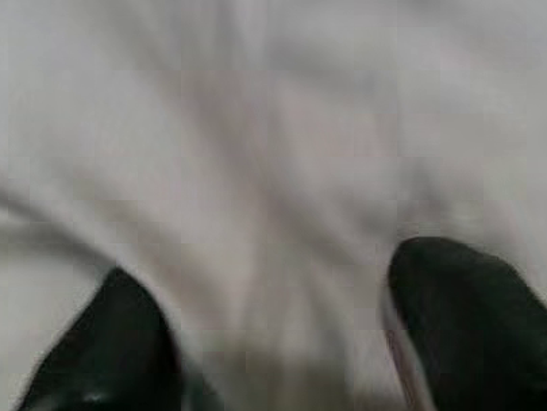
Using depth, how far is the surface at (x=408, y=194) from the surface at (x=193, y=245)? No need to be exact.

2 in

Using depth, how far is the surface at (x=366, y=52) from the surface at (x=141, y=237)? No need to be exact.

3 in

Using depth, how far is the surface at (x=442, y=77) from the surface at (x=151, y=198)? No need to be exact.

3 in

Work out whether the surface at (x=366, y=52) or the surface at (x=151, y=198) is the more distant one.

the surface at (x=366, y=52)

What depth does the camera see the surface at (x=408, y=194) at? No need to be exact.

4 in

